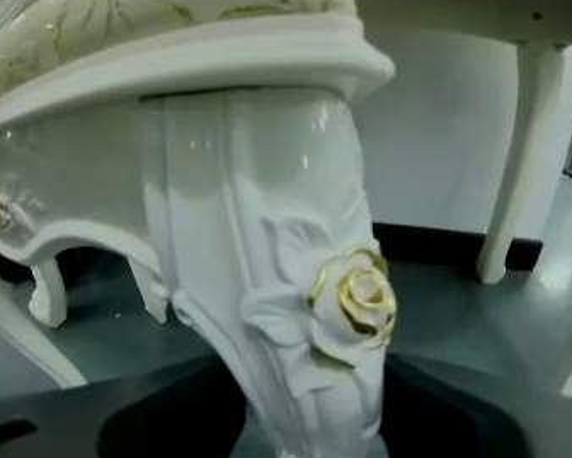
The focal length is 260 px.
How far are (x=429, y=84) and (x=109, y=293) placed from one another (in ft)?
2.82

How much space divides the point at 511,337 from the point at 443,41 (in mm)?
606

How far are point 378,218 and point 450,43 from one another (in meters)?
0.42

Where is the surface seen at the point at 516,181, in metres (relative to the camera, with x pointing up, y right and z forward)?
(0.092, 0.441, 0.378)

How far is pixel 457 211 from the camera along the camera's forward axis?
1.746ft

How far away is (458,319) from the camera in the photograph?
1.445ft

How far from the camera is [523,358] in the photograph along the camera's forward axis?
32.7cm

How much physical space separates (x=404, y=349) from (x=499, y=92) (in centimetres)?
55.3

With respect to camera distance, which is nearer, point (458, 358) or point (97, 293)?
point (458, 358)

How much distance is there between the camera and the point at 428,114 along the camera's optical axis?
1.508 ft

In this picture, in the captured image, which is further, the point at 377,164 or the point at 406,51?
the point at 377,164

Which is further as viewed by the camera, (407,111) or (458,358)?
(407,111)

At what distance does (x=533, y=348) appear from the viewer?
0.34 metres

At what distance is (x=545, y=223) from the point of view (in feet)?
1.55

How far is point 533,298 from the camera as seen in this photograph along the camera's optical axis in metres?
0.44

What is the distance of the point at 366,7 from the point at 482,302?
2.053ft

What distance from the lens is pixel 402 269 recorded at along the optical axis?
1.907 ft

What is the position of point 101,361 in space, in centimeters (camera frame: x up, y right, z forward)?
(-24.7, -35.1, 40.5)

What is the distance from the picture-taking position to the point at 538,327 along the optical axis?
371 mm

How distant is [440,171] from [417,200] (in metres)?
0.08

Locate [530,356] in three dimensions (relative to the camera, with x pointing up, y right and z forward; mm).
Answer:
(-242, 444, 325)
